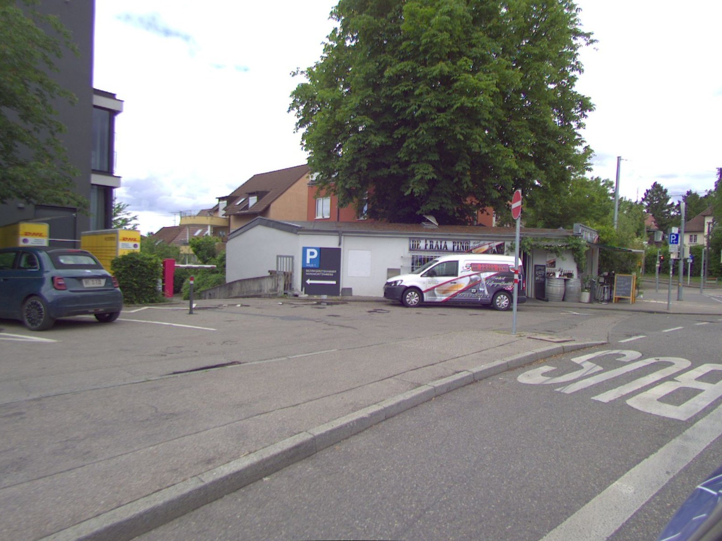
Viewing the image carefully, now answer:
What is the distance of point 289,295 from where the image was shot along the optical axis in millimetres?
16769

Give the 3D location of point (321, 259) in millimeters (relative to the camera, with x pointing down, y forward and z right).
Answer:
(-390, 17273, -1509)

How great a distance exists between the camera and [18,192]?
1156 cm

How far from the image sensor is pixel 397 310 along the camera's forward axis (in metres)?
13.2

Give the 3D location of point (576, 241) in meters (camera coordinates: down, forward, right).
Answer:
(-1.16, 18.59, 8.85)

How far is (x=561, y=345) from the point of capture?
8.02 meters

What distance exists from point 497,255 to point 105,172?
17959mm

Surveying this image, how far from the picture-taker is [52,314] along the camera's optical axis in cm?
788

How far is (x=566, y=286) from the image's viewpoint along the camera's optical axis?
725 inches

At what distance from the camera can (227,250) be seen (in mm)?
21543

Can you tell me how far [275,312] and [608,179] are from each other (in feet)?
212

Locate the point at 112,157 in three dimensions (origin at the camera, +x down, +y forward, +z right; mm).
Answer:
(-5142, 20875, -11738)

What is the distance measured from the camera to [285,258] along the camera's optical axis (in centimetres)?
1783

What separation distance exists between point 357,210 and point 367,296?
10.0m

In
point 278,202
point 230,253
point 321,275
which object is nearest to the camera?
point 321,275

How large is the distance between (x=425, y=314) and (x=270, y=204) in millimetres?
28332

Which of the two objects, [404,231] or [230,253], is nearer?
[404,231]

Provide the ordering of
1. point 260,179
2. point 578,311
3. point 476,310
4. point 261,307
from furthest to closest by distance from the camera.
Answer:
point 260,179 → point 578,311 → point 476,310 → point 261,307

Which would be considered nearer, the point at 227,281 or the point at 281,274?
the point at 281,274

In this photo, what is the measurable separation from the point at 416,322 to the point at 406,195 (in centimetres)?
1138

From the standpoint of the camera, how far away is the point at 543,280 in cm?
1901

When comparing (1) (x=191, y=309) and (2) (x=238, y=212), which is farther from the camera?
(2) (x=238, y=212)

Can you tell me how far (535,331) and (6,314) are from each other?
1084 cm
